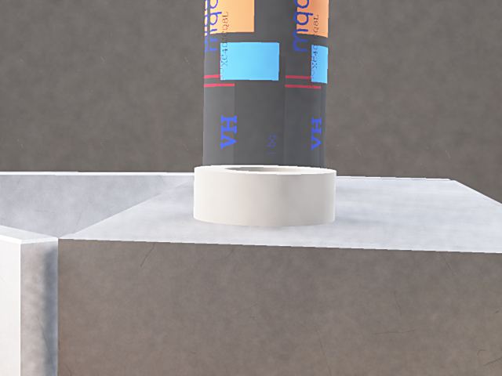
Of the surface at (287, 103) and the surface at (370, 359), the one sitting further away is the surface at (287, 103).
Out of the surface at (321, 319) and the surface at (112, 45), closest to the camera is the surface at (321, 319).
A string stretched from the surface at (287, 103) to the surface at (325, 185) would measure 6 in.
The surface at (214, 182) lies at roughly 13 in from the camera.
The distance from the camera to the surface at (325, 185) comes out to 13 in.
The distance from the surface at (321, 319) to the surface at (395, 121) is 127 in.
